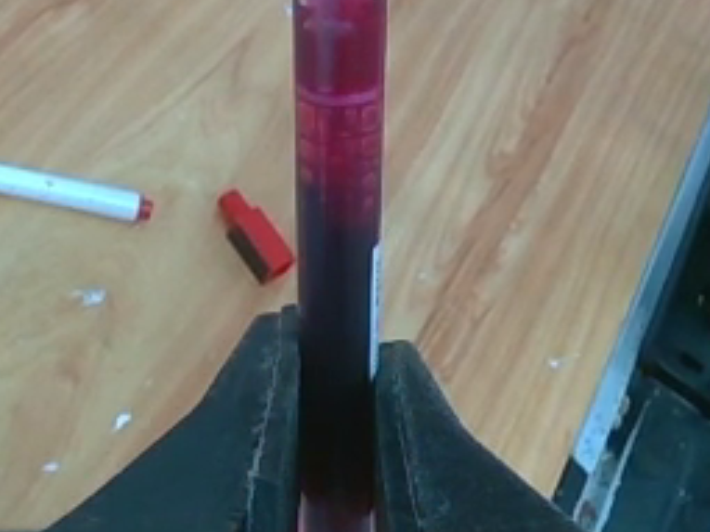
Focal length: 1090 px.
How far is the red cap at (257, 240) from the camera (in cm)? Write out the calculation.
Actual size ~ 3.4 cm
Edge pixels: (226, 196), (280, 273)
Size in pixels = sqrt((280 - 226)**2 + (273 - 196)**2) = 94 px
Distance = focal length * actual size / size in pixels = 1090 * 3.4 / 94 = 39.4 cm
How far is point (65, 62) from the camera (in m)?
0.398
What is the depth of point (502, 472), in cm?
9.5
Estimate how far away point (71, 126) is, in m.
0.386
